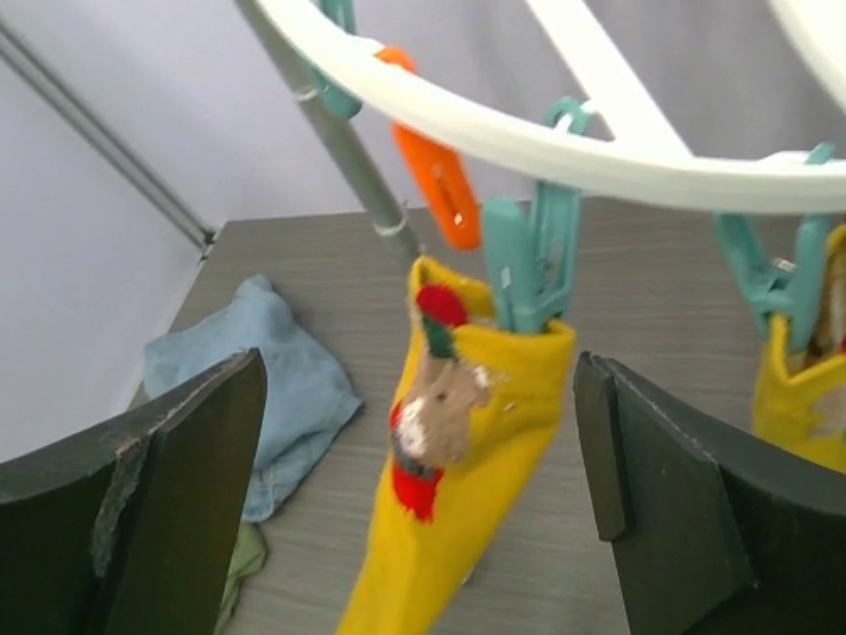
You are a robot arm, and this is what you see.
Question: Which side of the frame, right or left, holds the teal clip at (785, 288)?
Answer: right

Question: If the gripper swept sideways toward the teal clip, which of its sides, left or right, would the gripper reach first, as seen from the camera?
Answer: left

